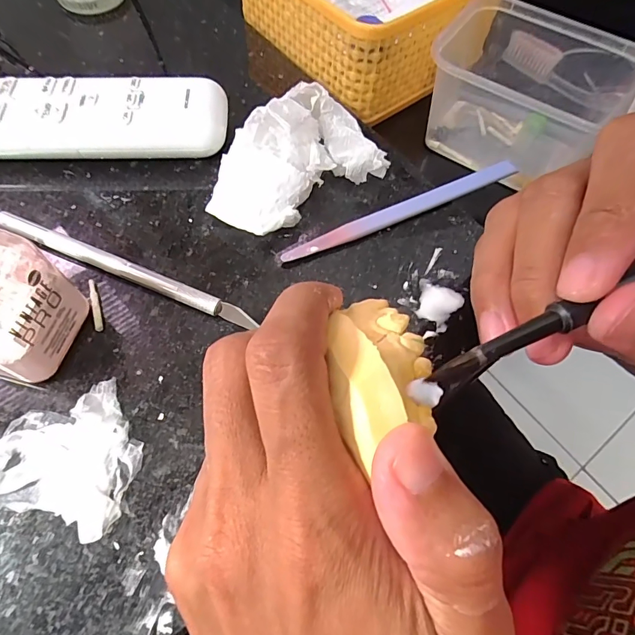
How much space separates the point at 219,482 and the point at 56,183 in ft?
0.621

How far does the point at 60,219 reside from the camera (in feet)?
0.664

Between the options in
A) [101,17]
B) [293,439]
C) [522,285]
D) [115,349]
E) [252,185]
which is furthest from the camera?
[101,17]

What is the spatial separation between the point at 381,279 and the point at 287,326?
0.348ft

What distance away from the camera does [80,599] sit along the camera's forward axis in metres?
0.136

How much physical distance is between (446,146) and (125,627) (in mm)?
280

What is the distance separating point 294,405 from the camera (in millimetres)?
92

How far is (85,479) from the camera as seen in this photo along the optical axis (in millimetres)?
151

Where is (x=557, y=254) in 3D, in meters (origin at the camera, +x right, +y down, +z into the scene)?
(0.068, -0.018, 0.117)

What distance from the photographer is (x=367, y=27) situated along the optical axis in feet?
0.687

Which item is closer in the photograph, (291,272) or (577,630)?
(291,272)

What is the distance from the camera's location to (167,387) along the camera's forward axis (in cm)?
16.9

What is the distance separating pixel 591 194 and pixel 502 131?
18.5cm

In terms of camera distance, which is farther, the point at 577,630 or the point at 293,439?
the point at 577,630

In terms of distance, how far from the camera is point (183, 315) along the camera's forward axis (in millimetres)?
183

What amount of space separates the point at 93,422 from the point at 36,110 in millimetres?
156

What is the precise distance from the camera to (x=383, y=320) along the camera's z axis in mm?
115

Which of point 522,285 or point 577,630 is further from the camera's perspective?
point 577,630

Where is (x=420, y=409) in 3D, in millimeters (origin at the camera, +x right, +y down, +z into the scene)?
(26, 23, 103)

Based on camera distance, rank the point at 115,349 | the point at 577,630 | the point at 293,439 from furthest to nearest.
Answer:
the point at 577,630 > the point at 115,349 > the point at 293,439

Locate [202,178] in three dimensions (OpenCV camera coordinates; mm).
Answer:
(-61, -73, 219)

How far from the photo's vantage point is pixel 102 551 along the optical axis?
0.468 feet

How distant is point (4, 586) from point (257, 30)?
320 mm
